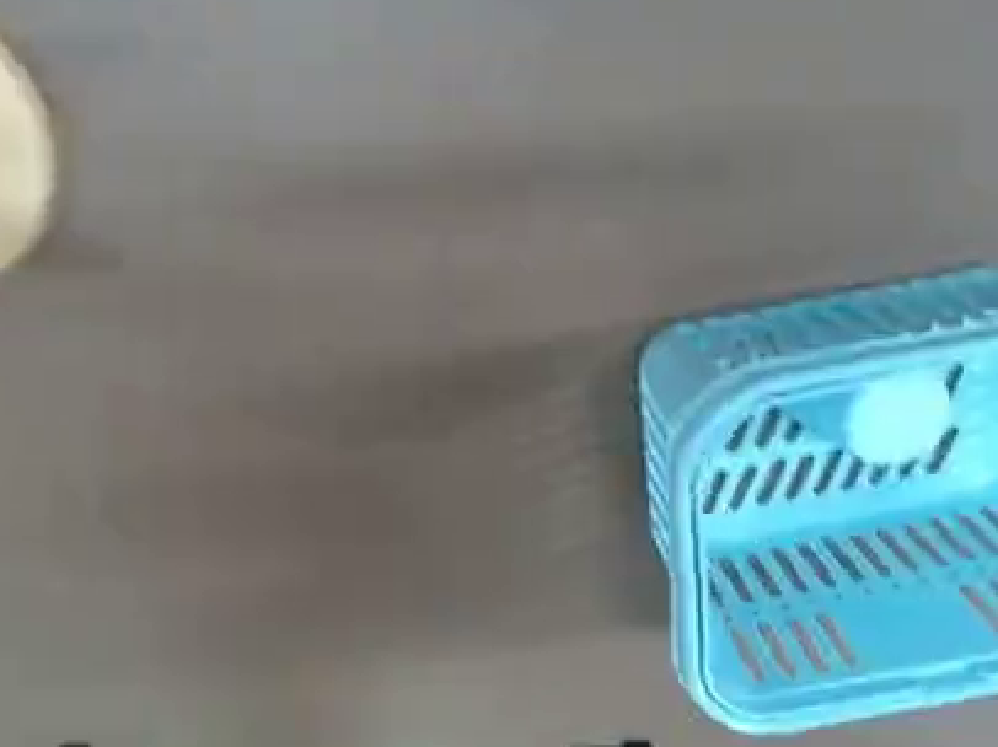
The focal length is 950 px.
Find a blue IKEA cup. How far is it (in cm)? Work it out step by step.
Location: (898, 414)
Edge pixels: (849, 417), (950, 417)
Apparent size = 950 - 849 = 101 px
Real size ≈ 5.3 cm
Distance = focal length · real size / apparent size = 950 · 5.3 / 101 = 49.9 cm
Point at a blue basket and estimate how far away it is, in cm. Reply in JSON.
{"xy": [903, 519], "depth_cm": 60.0}
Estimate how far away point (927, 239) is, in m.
0.536
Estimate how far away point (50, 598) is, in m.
0.605
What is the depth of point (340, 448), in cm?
57.2
